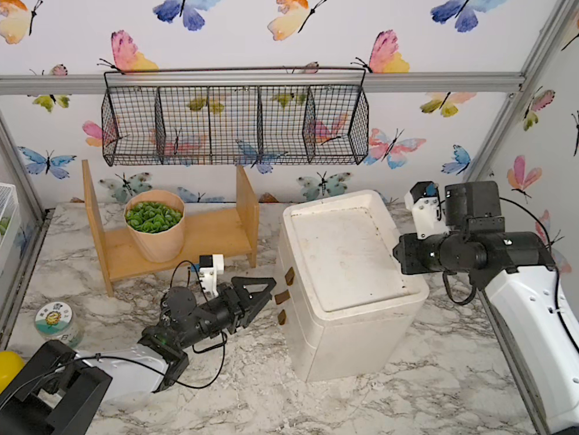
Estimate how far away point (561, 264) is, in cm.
87.6
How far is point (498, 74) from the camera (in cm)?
95.7
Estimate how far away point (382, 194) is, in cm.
87.3
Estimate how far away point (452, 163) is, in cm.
114.7
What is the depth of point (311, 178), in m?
1.218
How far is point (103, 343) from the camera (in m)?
0.982
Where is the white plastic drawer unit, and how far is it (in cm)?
(351, 314), 73.1 cm
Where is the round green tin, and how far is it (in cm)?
(53, 318), 92.1 cm
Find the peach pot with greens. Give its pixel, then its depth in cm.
(155, 219), 93.8 cm
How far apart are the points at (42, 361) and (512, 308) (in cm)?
54.6
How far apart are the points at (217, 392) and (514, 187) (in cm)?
82.9
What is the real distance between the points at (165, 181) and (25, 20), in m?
0.491
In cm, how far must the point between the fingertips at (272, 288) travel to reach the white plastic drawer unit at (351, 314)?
14.9
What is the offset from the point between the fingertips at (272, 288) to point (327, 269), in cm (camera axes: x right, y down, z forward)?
10.1, -3.5, 0.1
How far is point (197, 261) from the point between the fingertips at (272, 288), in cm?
14.7
